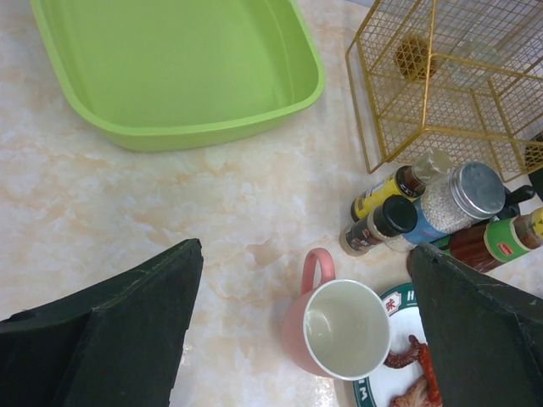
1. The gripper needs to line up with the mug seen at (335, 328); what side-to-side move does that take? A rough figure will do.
3 cm right.
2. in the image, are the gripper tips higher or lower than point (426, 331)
Higher.
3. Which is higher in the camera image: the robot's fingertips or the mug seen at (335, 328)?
The robot's fingertips.
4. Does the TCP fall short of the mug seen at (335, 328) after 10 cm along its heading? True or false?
False.
